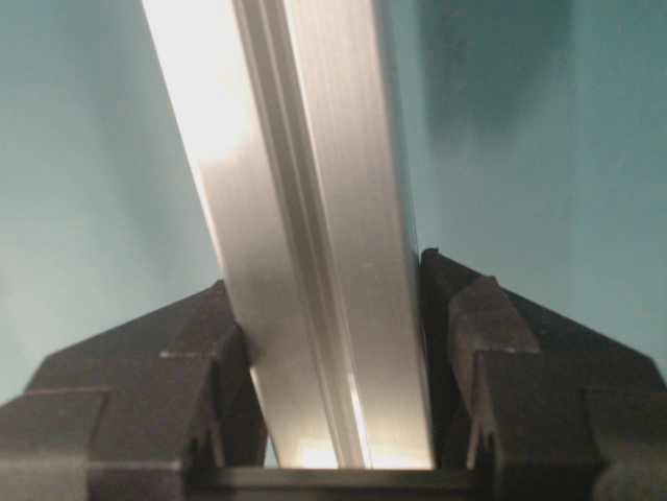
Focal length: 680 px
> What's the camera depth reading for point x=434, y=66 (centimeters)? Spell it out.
twenty-two centimetres
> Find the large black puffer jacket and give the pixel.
large black puffer jacket not visible
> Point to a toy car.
not in view
